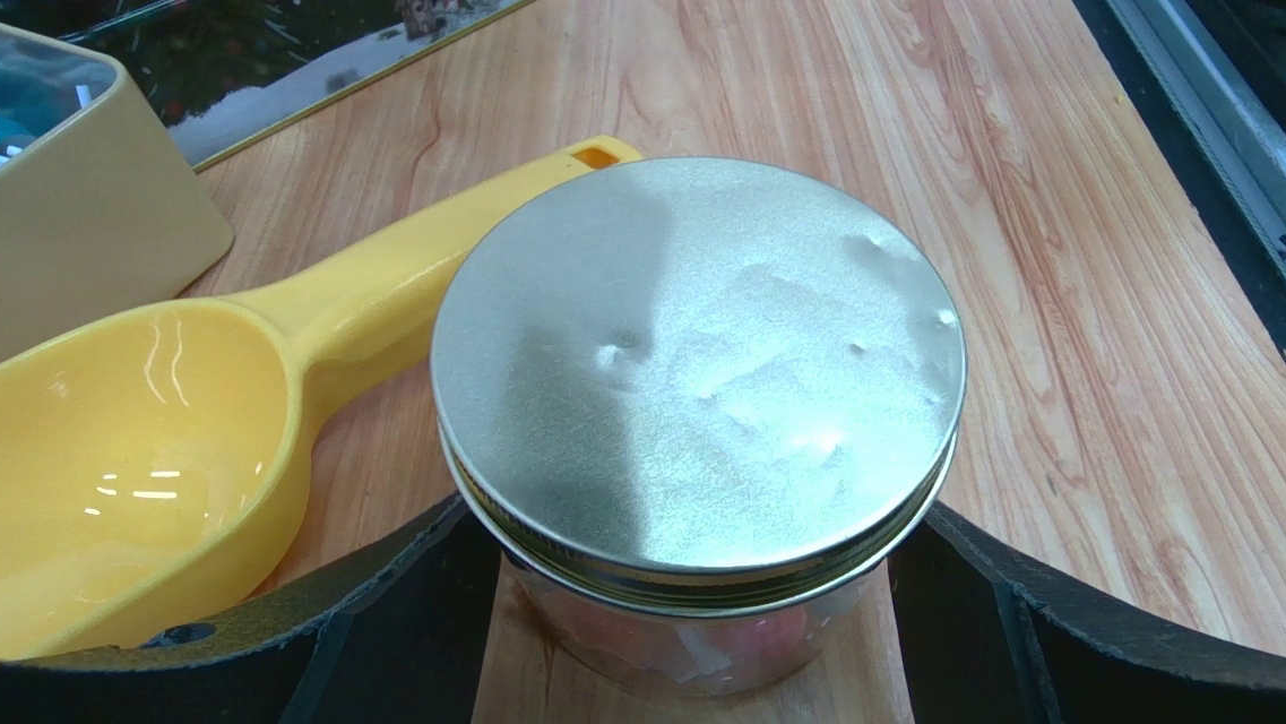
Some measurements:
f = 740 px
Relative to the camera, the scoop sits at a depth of 15 cm.
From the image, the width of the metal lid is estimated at 7 cm.
